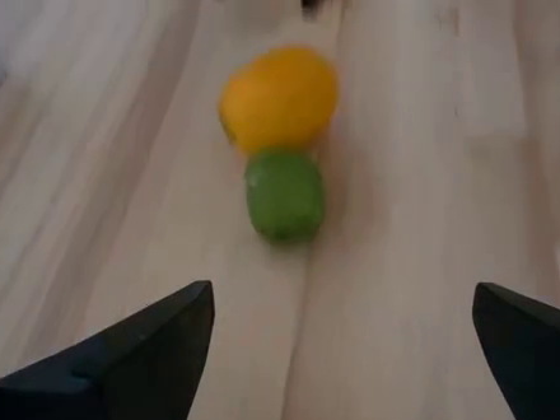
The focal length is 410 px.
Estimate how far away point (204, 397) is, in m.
0.201
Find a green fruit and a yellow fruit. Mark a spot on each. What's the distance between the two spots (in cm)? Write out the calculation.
Green fruit: at (283, 177), depth ≈ 21.3 cm
Yellow fruit: at (280, 94), depth ≈ 22.5 cm
Offset across the image ≈ 4.7 cm
Depth offset = 22.5 - 21.3 = 1.2 cm
Total distance = sqrt(offset across the image^2 + depth offset^2) = sqrt(4.7^2 + 1.2^2) = 4.9 cm
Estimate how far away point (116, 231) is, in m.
0.245
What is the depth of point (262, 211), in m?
0.209
